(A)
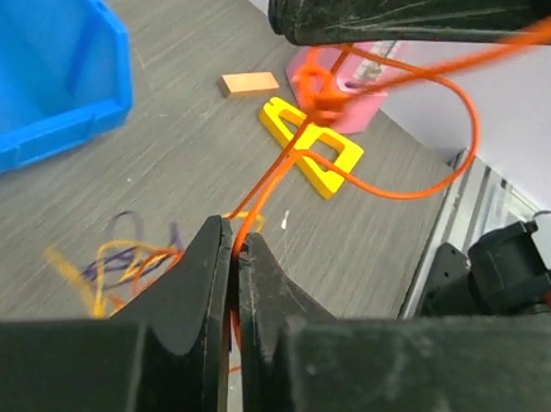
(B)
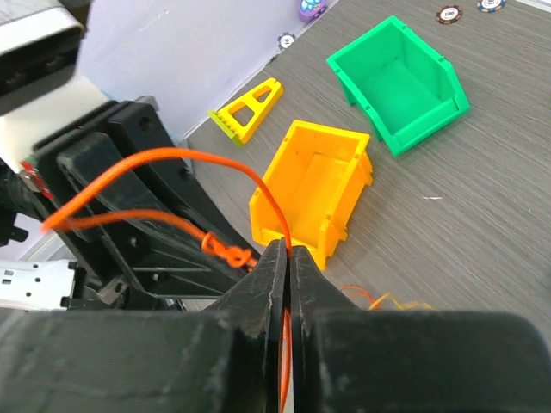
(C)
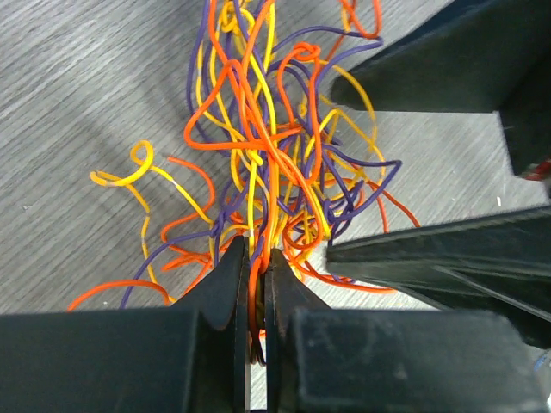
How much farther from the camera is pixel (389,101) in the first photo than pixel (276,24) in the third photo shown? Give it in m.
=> 0.595
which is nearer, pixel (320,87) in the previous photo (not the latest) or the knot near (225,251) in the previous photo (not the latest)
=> knot near (225,251) in the previous photo (not the latest)
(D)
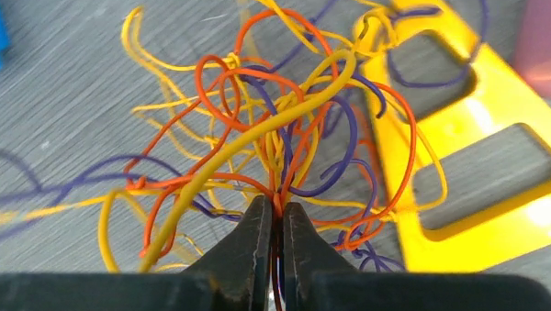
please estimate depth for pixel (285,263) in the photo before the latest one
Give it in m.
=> 0.117
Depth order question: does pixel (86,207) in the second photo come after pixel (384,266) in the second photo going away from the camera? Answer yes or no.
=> no
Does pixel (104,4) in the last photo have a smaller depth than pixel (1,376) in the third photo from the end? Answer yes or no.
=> no
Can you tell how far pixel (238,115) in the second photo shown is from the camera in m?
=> 0.703
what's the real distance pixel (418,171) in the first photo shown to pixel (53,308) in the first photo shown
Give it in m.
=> 0.502
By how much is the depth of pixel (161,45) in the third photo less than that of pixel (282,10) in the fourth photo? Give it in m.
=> 0.034
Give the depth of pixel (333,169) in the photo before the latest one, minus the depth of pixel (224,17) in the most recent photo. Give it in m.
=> -0.028
